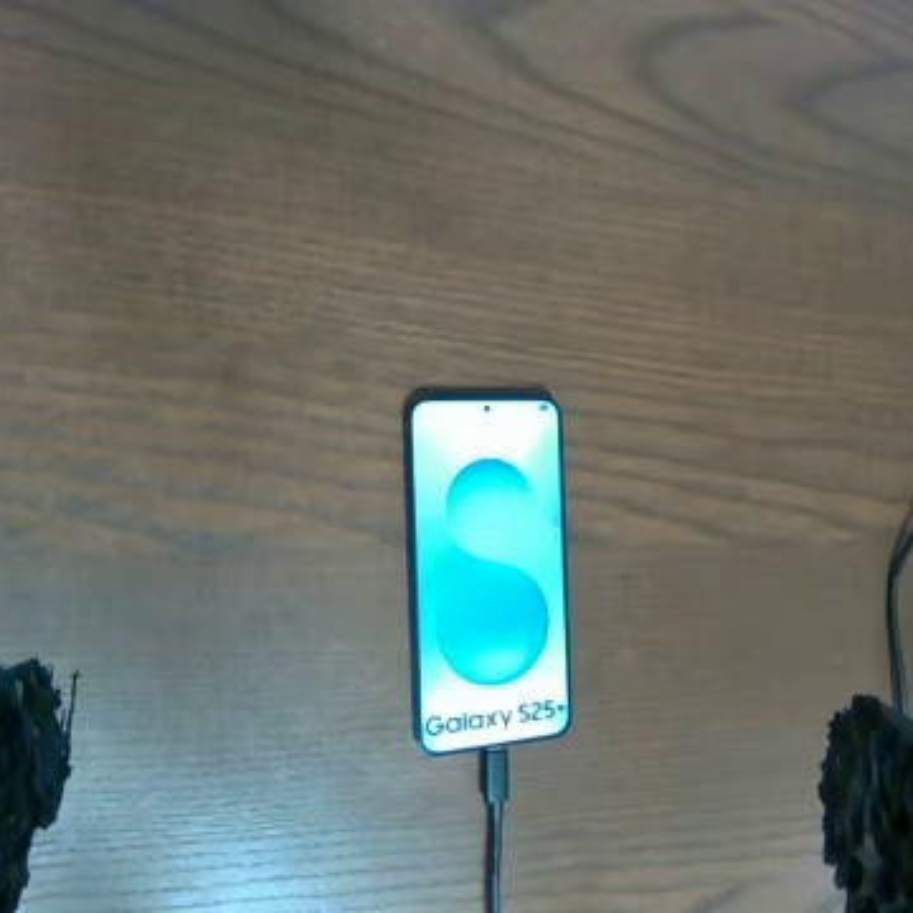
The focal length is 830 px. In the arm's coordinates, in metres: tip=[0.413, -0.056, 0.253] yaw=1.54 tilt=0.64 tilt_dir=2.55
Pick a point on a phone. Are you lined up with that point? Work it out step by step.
Phone: pixel (490, 620)
Spot straight below the gripper: (200, 582)
Error right in the image ~ 0.126 m
Error up in the image ~ -0.018 m
Image right, in the arm's axes = (cos(yaw), sin(yaw)) = (cos(1.54), sin(1.54)) = (0.031, 1.000)
Image up, in the arm's axes = (-sin(yaw), cos(yaw)) = (-1.000, 0.031)
Move = error right * image right + error up * image up = 0.126 * (0.031, 1.000) + (-0.018) * (-1.000, 0.031) = (0.022, 0.125) m
New position = tip + move = (0.413, -0.056) + (0.022, 0.125) = (0.435, 0.069) m
Length of the move = sqrt(0.022**2 + 0.125**2) = 0.127 m
Lined up (within 0.02 m)? 0.127 >= 0.02, so no
